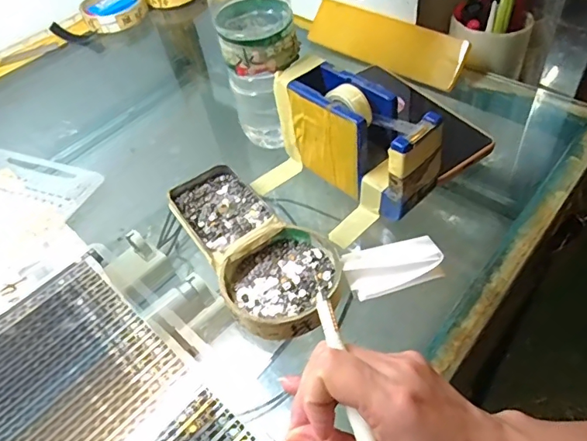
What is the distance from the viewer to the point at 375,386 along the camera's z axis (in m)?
0.23

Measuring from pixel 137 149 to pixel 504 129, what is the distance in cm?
53.3

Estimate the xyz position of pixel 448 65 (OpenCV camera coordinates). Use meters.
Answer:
(0.155, -0.154, 0.466)

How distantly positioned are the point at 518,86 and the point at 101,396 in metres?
0.45

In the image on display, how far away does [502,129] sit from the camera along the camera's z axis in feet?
1.69

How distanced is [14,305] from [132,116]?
524mm

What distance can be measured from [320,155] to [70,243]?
0.21 meters

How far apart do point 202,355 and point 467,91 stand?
1.233 ft

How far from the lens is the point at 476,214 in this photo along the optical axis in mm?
582

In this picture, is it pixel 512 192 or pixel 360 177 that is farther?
pixel 512 192

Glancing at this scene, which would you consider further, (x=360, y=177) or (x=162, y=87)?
(x=162, y=87)

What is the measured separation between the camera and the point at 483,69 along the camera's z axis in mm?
497

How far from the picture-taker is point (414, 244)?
0.34m

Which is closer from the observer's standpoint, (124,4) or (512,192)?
(512,192)

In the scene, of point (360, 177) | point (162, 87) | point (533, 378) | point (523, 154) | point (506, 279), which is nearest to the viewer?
point (506, 279)

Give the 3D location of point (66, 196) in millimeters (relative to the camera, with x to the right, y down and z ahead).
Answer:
(-197, -21, 428)

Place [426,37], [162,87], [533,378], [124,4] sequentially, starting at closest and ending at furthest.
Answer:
1. [426,37]
2. [124,4]
3. [162,87]
4. [533,378]

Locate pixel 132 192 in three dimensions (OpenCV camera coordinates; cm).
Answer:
(-22.4, -4.0, 68.2)

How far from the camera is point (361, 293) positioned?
32.4cm

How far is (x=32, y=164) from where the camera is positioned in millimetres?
469

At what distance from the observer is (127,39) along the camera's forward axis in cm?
66.8

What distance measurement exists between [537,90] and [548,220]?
0.18 metres

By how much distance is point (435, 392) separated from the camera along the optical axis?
0.24m
